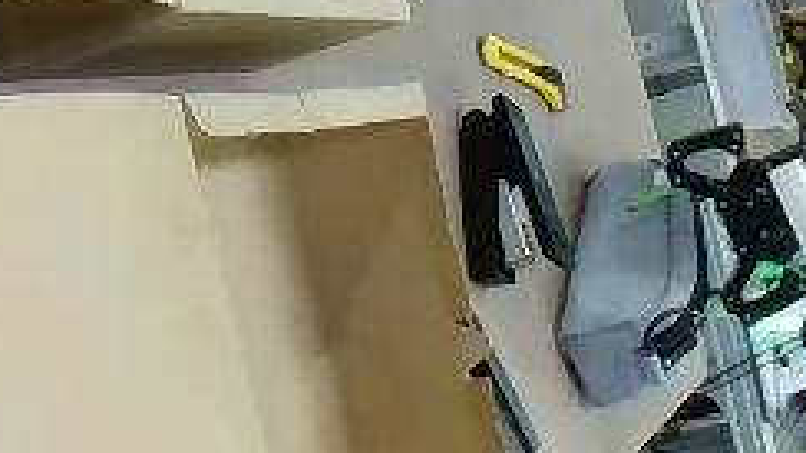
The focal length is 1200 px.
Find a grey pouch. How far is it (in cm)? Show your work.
Pixel: (632, 276)
Opposite edges: (573, 272), (689, 297)
Apparent size = √((689 - 573)² + (297 - 272)²) = 119 px
Actual size ≈ 8.9 cm
Depth = focal length × actual size / apparent size = 1200 × 8.9 / 119 = 89.7 cm
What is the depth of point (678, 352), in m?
0.884
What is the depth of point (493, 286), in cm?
76.5
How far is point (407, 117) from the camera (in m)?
0.515
